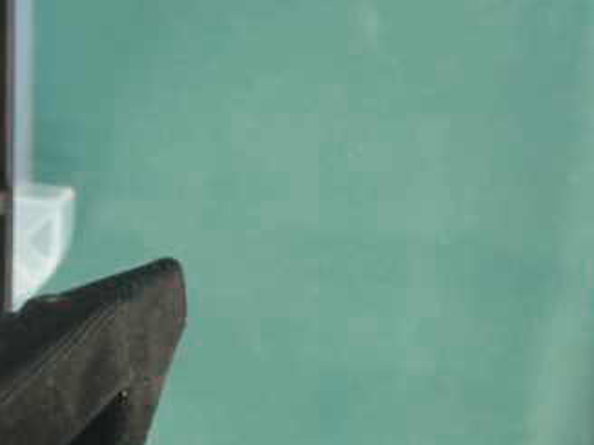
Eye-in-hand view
Please tell me the depth of the surface at 531,82 as seen from the camera.
A) 0.23 m B) 0.35 m
B
What's the camera's distance to the surface at 414,289?
A) 0.38 m B) 0.55 m
A
Q: distance between the surface at 13,188 and the surface at 436,117?
A) 0.08 m B) 0.14 m C) 0.25 m
B
